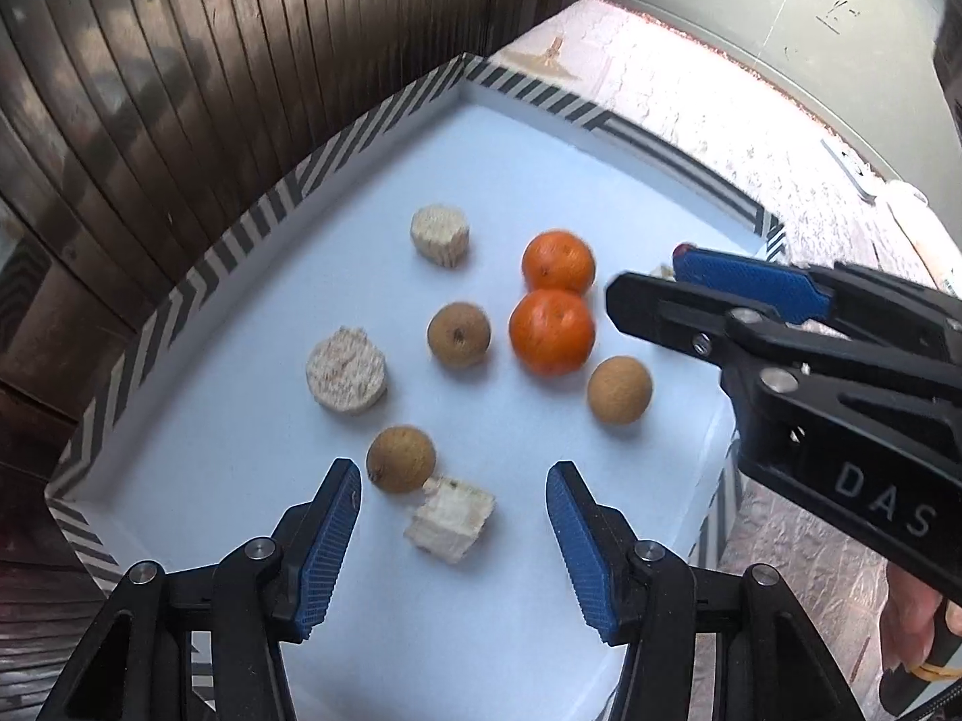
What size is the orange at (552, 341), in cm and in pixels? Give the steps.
Real span ≈ 3.3 cm
Edge pixels: (552, 289), (552, 376)
Span in pixels = 376 - 289 = 87 px
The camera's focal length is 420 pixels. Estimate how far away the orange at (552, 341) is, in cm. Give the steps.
Depth = focal length · real span / span in pixels = 420 · 3.3 / 87 = 15.9 cm
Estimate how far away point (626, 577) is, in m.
0.071
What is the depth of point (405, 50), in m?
0.352
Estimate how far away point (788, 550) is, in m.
0.144
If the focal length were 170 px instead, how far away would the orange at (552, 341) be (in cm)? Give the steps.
Depth = focal length · real span / span in pixels = 170 · 3.3 / 87 = 6.4 cm
